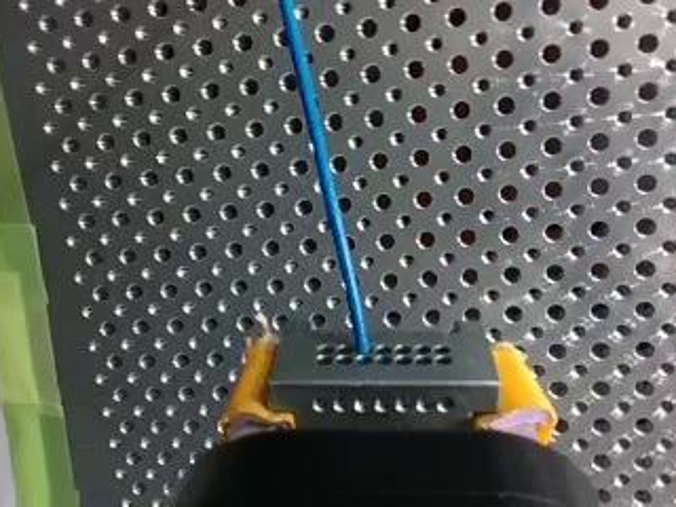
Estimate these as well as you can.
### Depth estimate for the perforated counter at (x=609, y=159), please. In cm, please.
roughly 28.3 cm

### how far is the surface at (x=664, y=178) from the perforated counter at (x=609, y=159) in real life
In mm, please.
roughly 26 mm

